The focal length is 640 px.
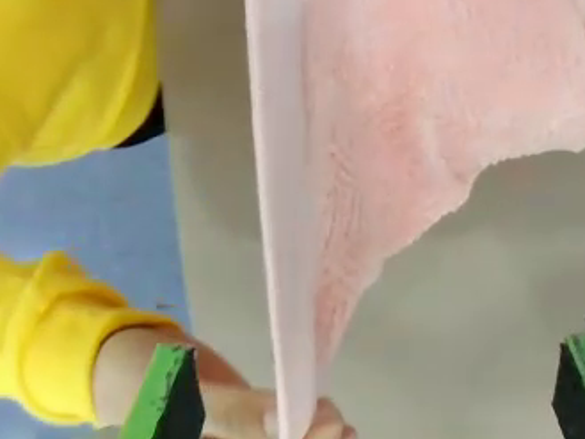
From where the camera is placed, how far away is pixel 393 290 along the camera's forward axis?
60.9 centimetres

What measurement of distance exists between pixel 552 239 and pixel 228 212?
12.49 inches

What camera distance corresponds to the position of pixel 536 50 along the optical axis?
1.191 ft

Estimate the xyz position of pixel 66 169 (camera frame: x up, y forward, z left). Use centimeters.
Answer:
(14.0, 186.3, 68.4)

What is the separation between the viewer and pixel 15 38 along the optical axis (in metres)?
0.483

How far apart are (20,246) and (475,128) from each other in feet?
6.334

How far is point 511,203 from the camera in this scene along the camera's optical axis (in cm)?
54.4

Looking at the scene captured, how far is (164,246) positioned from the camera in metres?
1.787

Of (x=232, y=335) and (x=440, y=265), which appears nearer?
(x=440, y=265)

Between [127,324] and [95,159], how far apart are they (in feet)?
5.177

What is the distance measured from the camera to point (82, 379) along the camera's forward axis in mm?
309

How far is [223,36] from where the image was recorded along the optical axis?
608 mm

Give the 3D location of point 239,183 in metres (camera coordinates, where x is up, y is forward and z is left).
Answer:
(0.035, 0.642, 0.054)

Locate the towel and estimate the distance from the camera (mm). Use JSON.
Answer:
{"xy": [384, 41], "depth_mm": 342}

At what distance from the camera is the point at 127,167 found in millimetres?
1770

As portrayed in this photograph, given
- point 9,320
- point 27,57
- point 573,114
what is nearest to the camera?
point 9,320

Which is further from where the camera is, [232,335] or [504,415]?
[232,335]

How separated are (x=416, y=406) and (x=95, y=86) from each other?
45.0 cm
